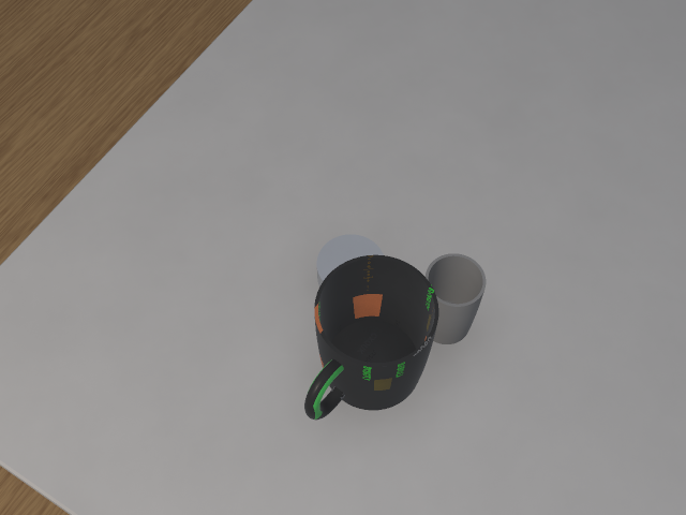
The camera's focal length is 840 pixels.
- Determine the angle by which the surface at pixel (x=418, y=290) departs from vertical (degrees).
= 1
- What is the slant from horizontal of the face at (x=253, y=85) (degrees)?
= 0
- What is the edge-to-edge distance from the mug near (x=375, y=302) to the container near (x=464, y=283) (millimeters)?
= 5
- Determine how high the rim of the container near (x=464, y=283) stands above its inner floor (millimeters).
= 64
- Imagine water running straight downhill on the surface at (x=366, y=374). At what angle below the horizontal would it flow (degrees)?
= 89
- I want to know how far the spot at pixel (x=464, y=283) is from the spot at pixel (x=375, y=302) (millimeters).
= 66
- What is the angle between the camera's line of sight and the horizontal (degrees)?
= 60
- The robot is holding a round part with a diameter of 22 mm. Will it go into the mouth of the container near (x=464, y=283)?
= Yes.
